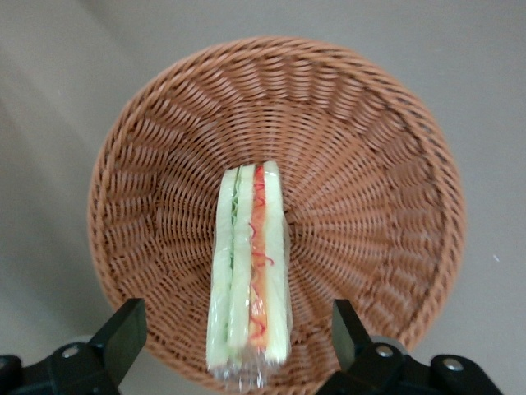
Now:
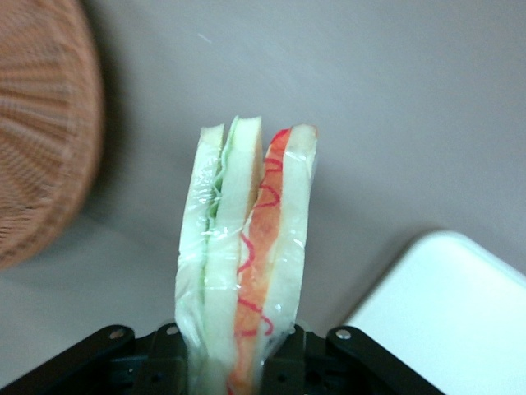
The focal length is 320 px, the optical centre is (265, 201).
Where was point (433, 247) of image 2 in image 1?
out of view
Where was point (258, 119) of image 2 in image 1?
moved
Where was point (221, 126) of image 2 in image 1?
moved
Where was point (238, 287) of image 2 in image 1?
moved
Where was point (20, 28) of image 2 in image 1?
[361, 202]
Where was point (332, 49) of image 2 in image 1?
out of view
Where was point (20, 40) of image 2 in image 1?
[355, 211]
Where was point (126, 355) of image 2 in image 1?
on the gripper
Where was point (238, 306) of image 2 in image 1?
moved
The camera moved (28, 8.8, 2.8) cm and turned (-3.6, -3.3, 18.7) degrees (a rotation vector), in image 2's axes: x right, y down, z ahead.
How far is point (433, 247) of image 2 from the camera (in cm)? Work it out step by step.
In image 1: out of view, so can't triangulate
Depth by eye ≈ 28.0 cm
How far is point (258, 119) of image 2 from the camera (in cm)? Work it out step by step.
In image 1: it moved, so can't triangulate
Depth by eye ≈ 14.3 cm
